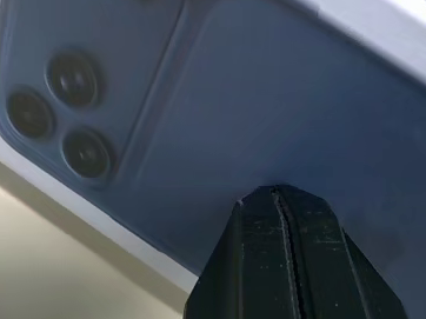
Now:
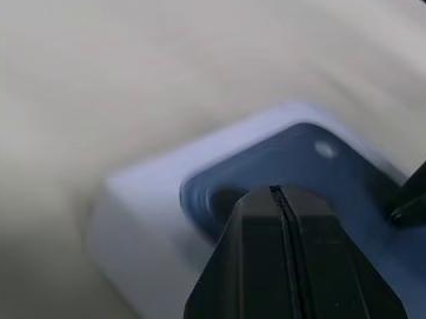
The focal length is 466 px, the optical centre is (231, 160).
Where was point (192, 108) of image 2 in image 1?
hidden
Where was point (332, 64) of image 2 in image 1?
hidden
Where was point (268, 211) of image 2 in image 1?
on the gripper
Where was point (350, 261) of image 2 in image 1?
on the gripper
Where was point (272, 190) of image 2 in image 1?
on the gripper
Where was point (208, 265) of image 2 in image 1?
on the gripper
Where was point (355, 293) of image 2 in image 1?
on the gripper
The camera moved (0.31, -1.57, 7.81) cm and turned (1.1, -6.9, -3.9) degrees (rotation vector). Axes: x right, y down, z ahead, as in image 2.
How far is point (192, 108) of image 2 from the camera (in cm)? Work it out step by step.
Match in image 1: hidden, so can't triangulate
Estimated depth ≈ 18.7 cm
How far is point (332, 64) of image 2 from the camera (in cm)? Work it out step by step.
Match in image 1: hidden, so can't triangulate
Estimated depth ≈ 28.6 cm
